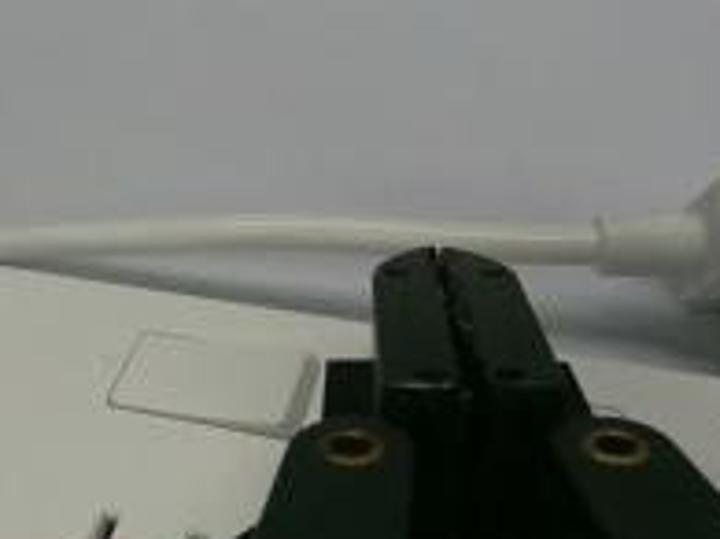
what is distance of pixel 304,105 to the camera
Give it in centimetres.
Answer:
That's 20.1 centimeters.
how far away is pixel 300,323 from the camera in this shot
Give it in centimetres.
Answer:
It's roughly 12.5 centimeters from the lens.
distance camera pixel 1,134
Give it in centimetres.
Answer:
20.2 centimeters.
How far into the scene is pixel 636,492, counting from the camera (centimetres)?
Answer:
Depth: 6.3 centimeters.
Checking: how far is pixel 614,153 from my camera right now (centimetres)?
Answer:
18.2 centimeters from the camera.
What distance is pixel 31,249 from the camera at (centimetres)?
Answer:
The depth is 16.2 centimeters.
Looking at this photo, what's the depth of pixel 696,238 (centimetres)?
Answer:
Around 13.2 centimeters.
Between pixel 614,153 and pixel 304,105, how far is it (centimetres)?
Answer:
Around 7.6 centimeters.
